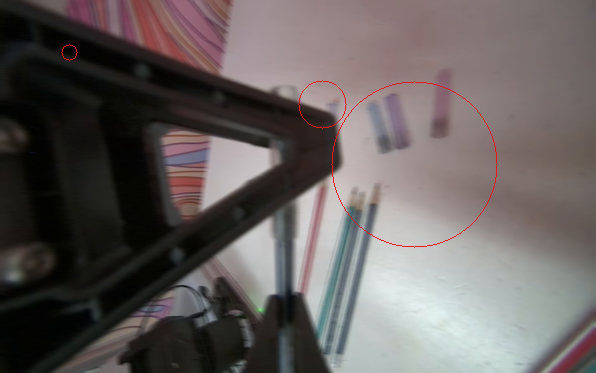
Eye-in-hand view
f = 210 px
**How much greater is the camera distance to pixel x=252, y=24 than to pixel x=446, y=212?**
20.9 cm

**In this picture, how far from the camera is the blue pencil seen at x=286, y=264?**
8.3 cm

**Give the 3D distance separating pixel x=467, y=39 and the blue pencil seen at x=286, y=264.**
20.9 cm

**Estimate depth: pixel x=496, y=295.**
14.2 cm

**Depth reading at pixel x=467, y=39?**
16.1 cm

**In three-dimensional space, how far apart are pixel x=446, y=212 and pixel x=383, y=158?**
6.7 cm

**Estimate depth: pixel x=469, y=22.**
16.1 cm

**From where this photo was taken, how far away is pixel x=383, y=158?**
20.1 cm

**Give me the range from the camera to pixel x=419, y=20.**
18.5 cm

